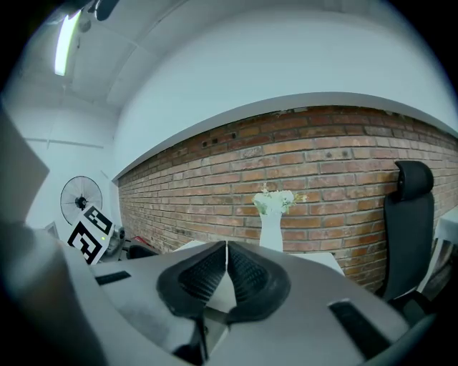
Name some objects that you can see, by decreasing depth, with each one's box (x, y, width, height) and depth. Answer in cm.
1. white flower vase: [260, 212, 23, 40], 33.8 cm
2. white flower bouquet: [253, 183, 54, 32], 32.3 cm

